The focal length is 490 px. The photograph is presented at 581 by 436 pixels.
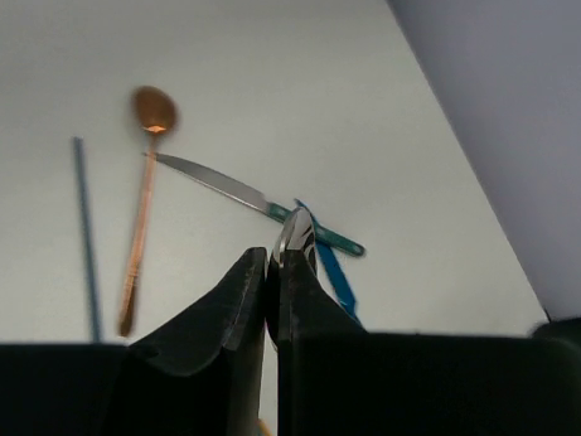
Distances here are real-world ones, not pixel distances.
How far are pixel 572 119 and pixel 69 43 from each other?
56.4 cm

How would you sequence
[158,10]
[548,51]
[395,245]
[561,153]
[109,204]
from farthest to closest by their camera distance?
[561,153] > [548,51] > [395,245] > [158,10] > [109,204]

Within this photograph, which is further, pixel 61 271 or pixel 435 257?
pixel 435 257

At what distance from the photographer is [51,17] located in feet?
1.24

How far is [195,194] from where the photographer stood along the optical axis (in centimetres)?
41.5

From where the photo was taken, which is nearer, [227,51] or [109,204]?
[109,204]

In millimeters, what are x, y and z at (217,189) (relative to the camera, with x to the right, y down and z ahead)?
(-63, -25, 426)

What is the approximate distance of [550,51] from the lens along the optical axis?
58.3cm

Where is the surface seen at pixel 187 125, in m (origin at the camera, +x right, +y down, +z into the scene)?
(-0.090, -0.080, 0.425)

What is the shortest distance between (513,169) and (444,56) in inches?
7.24

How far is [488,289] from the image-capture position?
618 millimetres

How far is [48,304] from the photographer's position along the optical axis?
332mm

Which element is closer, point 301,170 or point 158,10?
point 158,10

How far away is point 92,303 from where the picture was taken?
348 mm

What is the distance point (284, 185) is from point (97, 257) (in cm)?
18.6

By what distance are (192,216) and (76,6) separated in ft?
0.64

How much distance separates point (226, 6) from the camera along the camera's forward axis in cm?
48.2

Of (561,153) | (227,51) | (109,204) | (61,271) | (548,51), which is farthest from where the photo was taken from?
(561,153)

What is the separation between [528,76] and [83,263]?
1.835 ft

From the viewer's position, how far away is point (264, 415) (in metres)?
0.40

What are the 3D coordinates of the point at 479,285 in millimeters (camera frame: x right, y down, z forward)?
(233, 83, 609)

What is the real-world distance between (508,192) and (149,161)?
0.52m

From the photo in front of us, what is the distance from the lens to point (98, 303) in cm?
35.1
